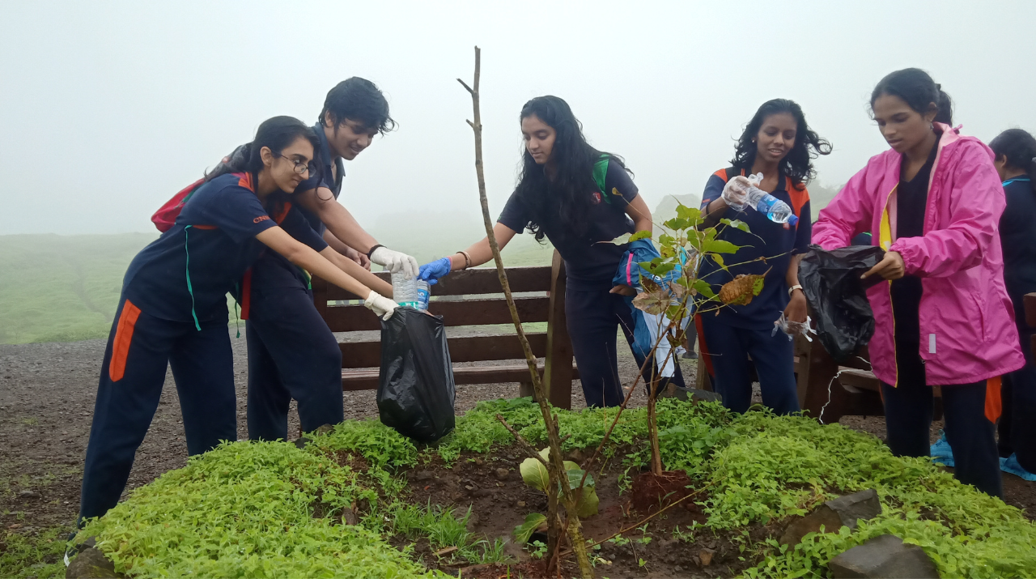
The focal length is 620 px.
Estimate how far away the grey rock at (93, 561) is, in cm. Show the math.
Edges: (65, 577), (122, 577)
Real span ≈ 16.5 cm
Span in the image = 122 − 65 = 57 px
Distance = focal length × real span ÷ span in the image = 620 × 16.5 ÷ 57 = 179.5 cm
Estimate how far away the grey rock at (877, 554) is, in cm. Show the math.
Edges: (828, 564), (935, 565)
Real span ≈ 28.6 cm
Span in the image = √((935 − 828)² + (565 − 564)²) = 107 px
Distance = focal length × real span ÷ span in the image = 620 × 28.6 ÷ 107 = 165.7 cm
